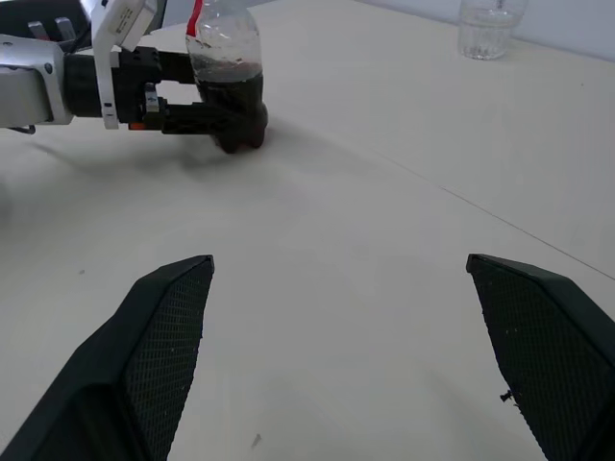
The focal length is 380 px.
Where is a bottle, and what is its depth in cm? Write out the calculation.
Location: (223, 38)
Opposite edges: (195, 77), (261, 71)
Size in pixels = √((261 - 195)² + (77 - 71)²) = 66 px
True size ≈ 5.5 cm
Depth = focal length · true size / size in pixels = 380 · 5.5 / 66 = 31.7 cm
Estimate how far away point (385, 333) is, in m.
0.218
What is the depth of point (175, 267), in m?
0.088
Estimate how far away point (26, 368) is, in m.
0.212
